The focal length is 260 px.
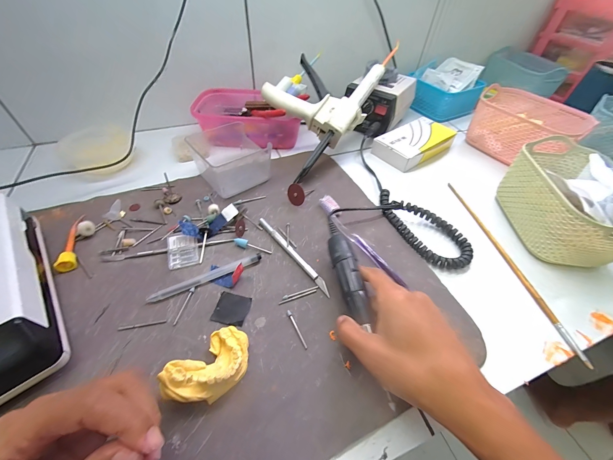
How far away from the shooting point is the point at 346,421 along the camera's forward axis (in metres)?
0.218

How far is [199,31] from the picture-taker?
1.272ft

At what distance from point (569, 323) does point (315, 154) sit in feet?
1.200

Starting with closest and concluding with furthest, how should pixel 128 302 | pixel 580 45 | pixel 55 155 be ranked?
pixel 128 302
pixel 55 155
pixel 580 45

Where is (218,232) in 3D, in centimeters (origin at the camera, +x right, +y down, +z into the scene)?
(-11.5, 0.3, 33.9)

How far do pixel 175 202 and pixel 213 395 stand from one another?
0.263 meters

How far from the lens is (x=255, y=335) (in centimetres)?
26.0

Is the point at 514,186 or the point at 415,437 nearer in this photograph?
the point at 415,437

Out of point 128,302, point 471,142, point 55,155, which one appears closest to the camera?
point 128,302

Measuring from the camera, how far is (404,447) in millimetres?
212

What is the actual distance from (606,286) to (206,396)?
0.463m

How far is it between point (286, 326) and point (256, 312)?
0.116 ft

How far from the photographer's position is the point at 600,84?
0.556 m

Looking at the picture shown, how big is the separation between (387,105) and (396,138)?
2.44 inches

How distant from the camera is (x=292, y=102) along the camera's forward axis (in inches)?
15.95

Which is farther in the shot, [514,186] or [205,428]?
[514,186]

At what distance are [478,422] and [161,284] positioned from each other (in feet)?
1.000

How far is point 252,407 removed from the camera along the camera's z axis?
22.0 cm

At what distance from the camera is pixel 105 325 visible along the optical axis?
10.16 inches

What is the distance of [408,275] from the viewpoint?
31.3 cm

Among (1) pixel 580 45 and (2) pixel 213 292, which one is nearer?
(2) pixel 213 292

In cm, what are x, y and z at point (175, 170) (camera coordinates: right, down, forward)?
(-23.3, -10.6, 46.6)

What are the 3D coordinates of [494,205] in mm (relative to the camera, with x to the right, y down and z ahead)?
(288, -38, 399)
